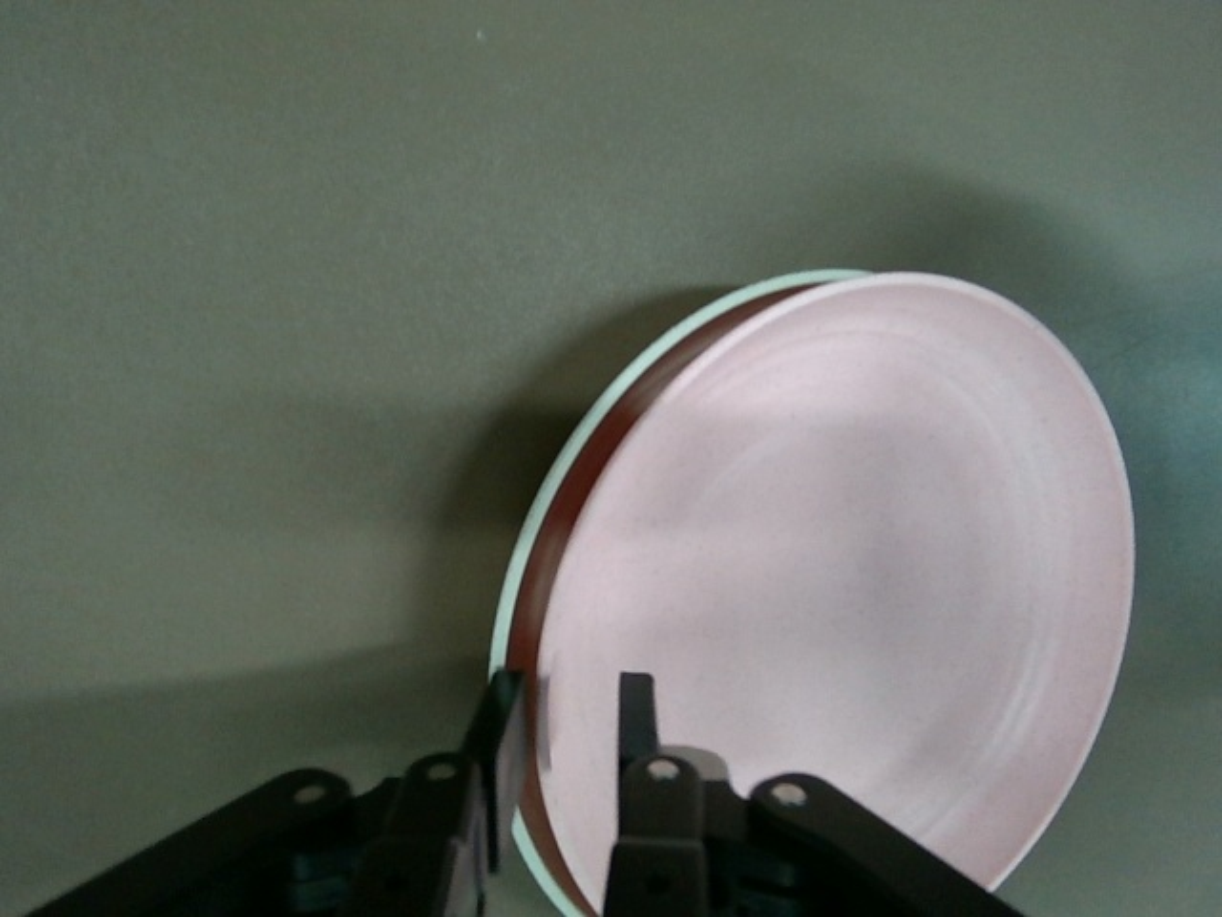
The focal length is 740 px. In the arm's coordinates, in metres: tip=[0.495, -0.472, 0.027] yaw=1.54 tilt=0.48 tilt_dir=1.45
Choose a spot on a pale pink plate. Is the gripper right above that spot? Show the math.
Pale pink plate: at (860, 575)
Where the gripper would land: (553, 728)
Error right in the image ≈ 0.098 m
Error up in the image ≈ 0.022 m
Image right, in the arm's axes = (cos(yaw), sin(yaw)) = (cos(1.54), sin(1.54)) = (0.031, 1.000)
Image up, in the arm's axes = (-sin(yaw), cos(yaw)) = (-1.000, 0.031)
Move = error right × image right + error up × image up = 0.098 × (0.031, 1.000) + 0.022 × (-1.000, 0.031) = (-0.019, 0.099) m
Target = tip + move = (0.495, -0.472) + (-0.019, 0.099) = (0.476, -0.373) m
Distance to move = √((-0.019)² + 0.099²) = 0.101 m
Lined up (within 0.02 m)? 0.101 ≥ 0.02, so no
